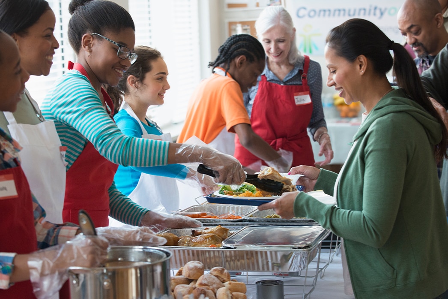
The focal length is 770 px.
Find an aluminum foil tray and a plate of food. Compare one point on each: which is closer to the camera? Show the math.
Aluminum foil tray: at (244, 255), depth ≈ 236.3 cm
Plate of food: at (252, 191), depth ≈ 305.0 cm
Depths: 236.3 < 305.0
Answer: aluminum foil tray
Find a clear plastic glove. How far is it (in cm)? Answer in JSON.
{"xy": [213, 162], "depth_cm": 251.6}
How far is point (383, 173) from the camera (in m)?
2.248
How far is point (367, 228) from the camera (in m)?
2.270
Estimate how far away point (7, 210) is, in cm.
195.9
